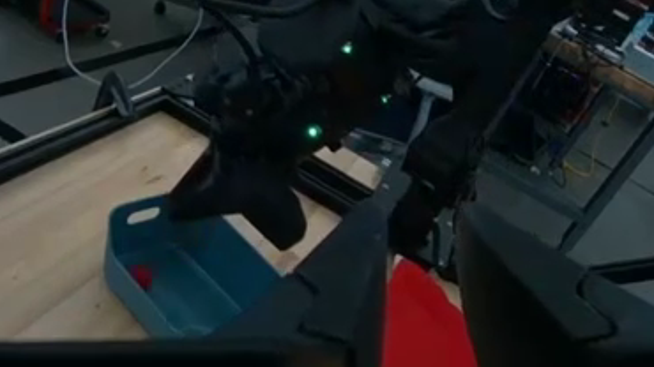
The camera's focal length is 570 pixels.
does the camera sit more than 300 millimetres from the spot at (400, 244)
Yes
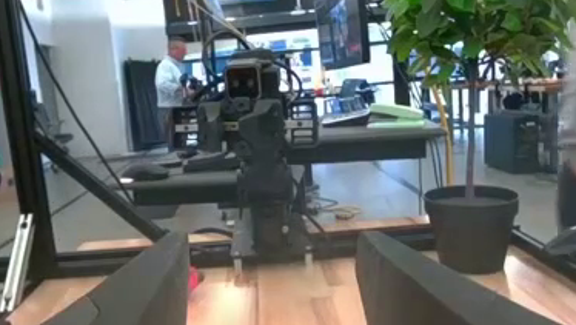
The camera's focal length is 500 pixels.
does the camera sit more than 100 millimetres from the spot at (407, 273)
No
